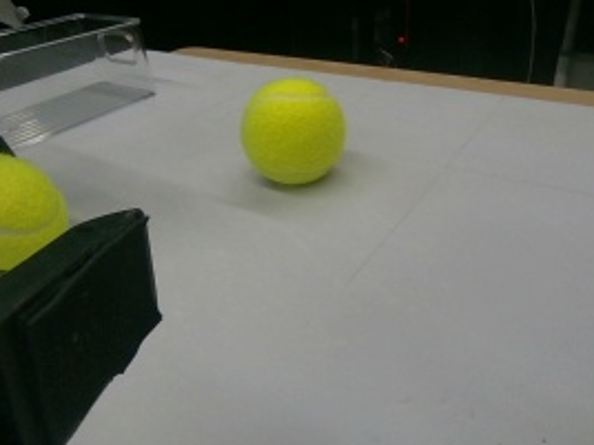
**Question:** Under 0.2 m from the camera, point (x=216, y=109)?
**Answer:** no

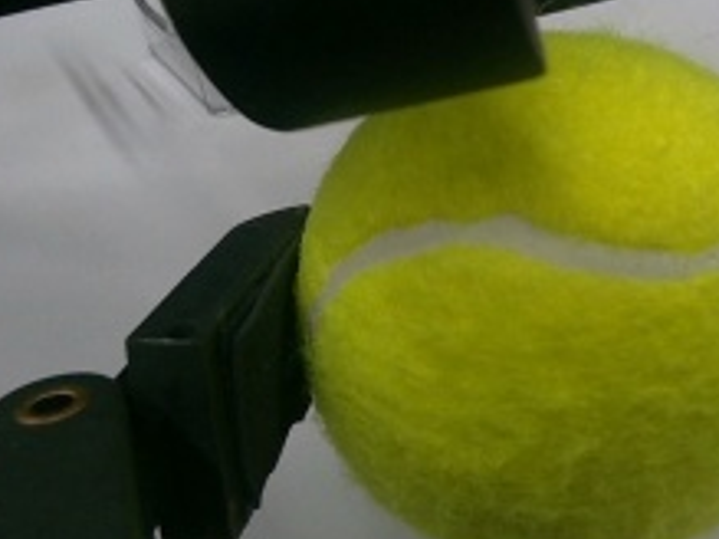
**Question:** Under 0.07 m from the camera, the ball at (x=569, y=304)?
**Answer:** yes

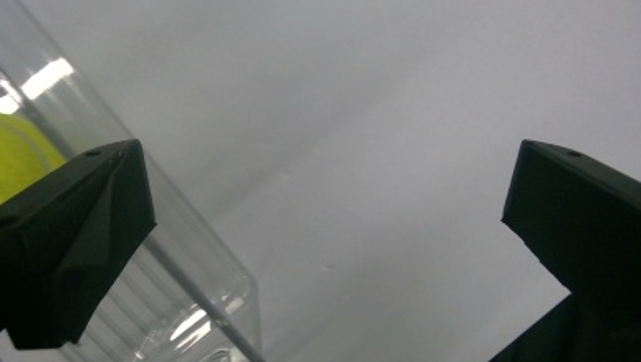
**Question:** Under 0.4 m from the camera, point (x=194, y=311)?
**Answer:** yes

